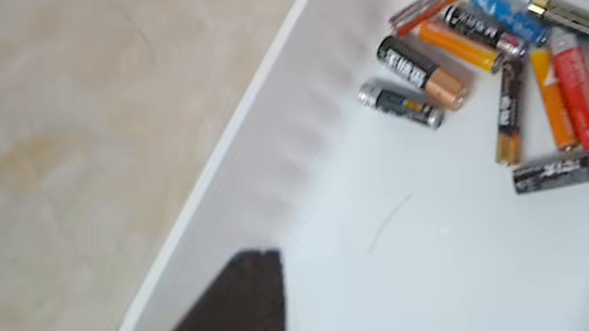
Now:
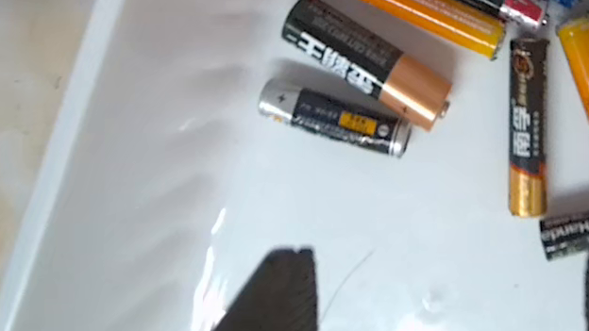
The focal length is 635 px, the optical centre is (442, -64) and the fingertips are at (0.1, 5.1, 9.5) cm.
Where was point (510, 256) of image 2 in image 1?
[496, 192]
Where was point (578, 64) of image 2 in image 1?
[539, 72]
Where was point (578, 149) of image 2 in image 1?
[539, 125]
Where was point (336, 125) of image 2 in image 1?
[400, 106]
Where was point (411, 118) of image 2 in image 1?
[443, 103]
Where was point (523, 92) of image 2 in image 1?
[507, 88]
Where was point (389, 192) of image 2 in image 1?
[428, 150]
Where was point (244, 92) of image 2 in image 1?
[350, 88]
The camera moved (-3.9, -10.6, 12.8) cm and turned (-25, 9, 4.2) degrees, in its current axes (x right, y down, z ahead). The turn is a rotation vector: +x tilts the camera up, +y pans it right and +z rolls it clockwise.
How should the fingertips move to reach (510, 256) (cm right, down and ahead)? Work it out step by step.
Match in image 1: (496, 192)
Lens distortion: small
Corrected for the turn = (496, 192) rotated by (25, -9, -4.2) degrees = (402, -99)
Parallax in y = -99 - 256 = -355 px
Pixels from centre = -99 - (-64) = -35 px
Depth = (focal length × move down - pixels from centre × move ahead) / parallax = (635 × (-10.6) - (-35) × 12.8) / (-355) = (-6731 - (-448)) / (-355) = -6283 / (-355) = 17.7 cm
Right of the camera ≈ 1.9 cm
Down from the camera ≈ 8.3 cm
Offset = (right, down, depth) - fingertips = (1.9, 8.3, 17.7) - (0.1, 5.1, 9.5) = (1.8, 3.2, 8.2) cm
Is that point where the fingertips would close? no
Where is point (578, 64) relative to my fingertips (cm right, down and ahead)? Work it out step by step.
Match in image 1: (539, 72)
Lens distortion: small
Corrected for the turn = (539, 72) rotated by (25, -9, -4.2) degrees = (437, -214)
Parallax in y = -214 - 64 = -278 px
Pixels from centre = -214 - (-64) = -150 px
Depth = (focal length × move down - pixels from centre × move ahead) / parallax = (635 × (-10.6) - (-150) × 12.8) / (-278) = (-6731 - (-1920)) / (-278) = -4811 / (-278) = 17.3 cm
Right of the camera ≈ 3.7 cm
Down from the camera ≈ 3.3 cm
Offset = (right, down, depth) - fingertips = (3.7, 3.3, 17.3) - (0.1, 5.1, 9.5) = (3.6, -1.8, 7.8) cm
Is that point where the fingertips would close? no
